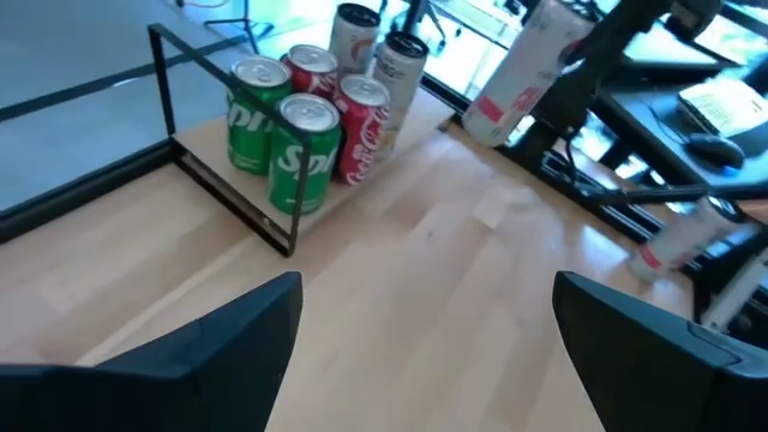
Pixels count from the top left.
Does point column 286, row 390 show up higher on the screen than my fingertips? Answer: No
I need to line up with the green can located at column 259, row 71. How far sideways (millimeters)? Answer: 137 to the left
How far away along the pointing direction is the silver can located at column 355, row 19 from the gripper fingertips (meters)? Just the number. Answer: 0.395
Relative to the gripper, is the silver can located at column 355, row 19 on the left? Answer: Yes
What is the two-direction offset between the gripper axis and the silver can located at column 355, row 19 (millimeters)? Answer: 48 to the left / 120 up
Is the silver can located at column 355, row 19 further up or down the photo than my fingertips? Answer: Up
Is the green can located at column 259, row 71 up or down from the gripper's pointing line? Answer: up
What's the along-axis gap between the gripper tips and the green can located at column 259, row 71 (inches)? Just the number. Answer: 12.3
